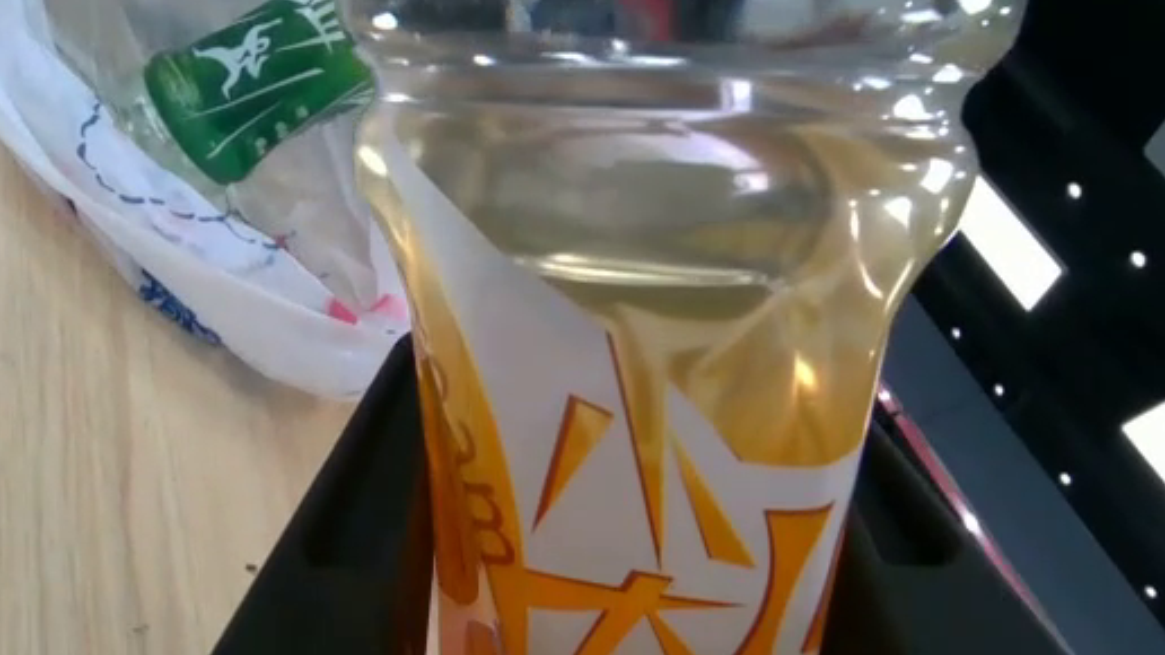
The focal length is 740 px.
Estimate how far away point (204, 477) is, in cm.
27.9
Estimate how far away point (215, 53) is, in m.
0.355
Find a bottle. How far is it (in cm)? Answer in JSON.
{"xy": [226, 95], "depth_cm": 35.6}
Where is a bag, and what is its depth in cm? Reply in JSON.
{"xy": [222, 276], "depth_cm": 28.7}
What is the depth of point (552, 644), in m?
0.086
